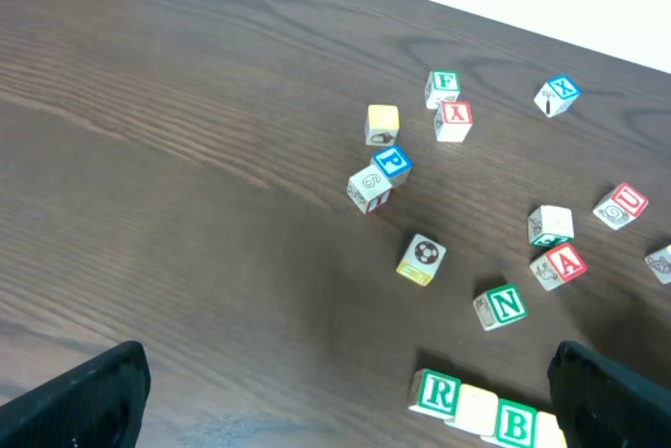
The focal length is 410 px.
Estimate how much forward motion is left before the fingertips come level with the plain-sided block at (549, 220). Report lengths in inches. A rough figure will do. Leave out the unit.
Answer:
11
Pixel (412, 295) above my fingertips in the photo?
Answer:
yes
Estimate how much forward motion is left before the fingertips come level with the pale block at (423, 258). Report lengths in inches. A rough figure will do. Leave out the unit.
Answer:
9
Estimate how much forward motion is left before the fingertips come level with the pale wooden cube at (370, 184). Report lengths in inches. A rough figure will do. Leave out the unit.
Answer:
11
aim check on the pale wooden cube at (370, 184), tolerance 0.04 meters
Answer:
no
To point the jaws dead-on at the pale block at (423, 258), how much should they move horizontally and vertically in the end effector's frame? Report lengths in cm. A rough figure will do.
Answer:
7 right, 11 down
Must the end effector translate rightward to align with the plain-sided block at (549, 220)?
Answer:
yes
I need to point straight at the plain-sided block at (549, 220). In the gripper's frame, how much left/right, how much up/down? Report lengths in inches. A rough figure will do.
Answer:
7 right, 4 down
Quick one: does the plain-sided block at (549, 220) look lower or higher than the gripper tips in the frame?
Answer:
higher
